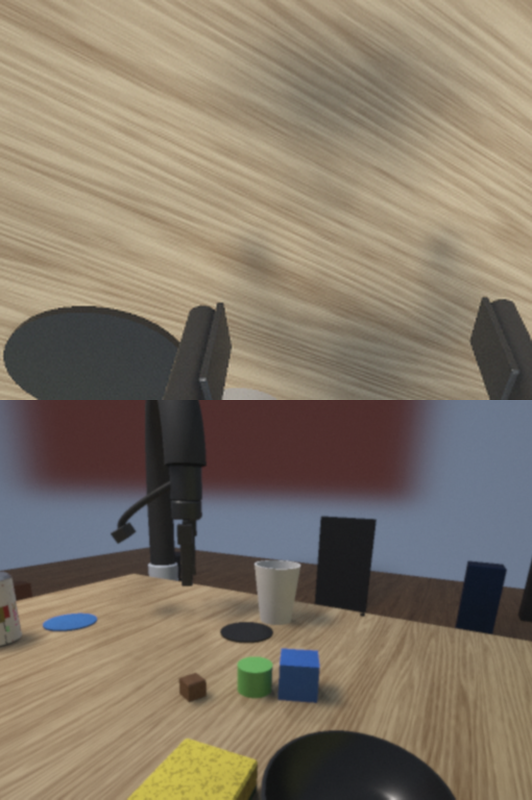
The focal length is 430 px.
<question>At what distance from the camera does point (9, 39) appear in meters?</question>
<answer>0.157 metres</answer>
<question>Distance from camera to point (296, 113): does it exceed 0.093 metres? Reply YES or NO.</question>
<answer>YES</answer>
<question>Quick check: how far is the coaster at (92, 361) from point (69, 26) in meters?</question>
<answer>0.183 metres</answer>
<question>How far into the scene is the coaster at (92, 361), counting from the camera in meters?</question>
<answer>0.261 metres</answer>
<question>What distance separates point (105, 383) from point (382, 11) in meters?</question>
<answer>0.251 metres</answer>
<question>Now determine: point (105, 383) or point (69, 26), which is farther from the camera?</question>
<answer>Point (105, 383)</answer>
